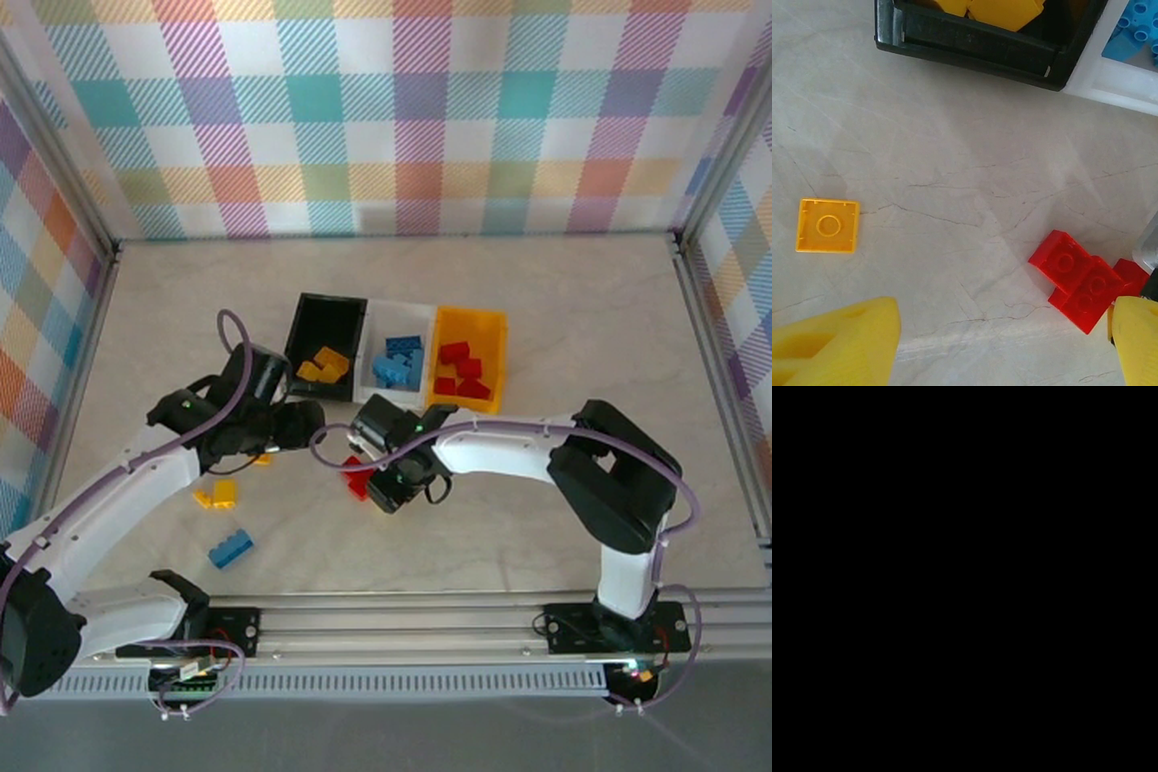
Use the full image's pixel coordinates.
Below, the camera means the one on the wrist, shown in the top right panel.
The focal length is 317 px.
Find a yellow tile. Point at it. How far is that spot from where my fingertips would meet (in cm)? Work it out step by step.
Where the fingertips would meet: at (1006, 313), depth ≈ 9.3 cm
Yellow tile: at (828, 226), depth ≈ 18.7 cm
Forward = object depth - fingertip depth = 18.7 - 9.3 = 9.4 cm
Right of the fingertips ≈ -10.6 cm
Down from the fingertips ≈ -1.6 cm
Distance = √(forward² + right² + down²) = √(9.4² + (-10.6)² + (-1.6)²) = 14.3 cm
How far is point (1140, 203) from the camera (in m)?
0.263
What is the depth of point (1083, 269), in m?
0.223
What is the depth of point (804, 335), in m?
0.069
